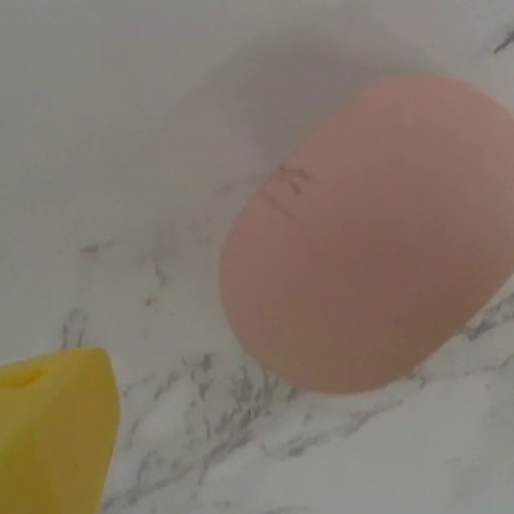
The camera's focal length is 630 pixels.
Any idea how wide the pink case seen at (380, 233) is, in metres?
around 0.040 metres
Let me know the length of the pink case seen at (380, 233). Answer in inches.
around 2.3 inches
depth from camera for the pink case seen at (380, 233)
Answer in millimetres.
around 102 millimetres
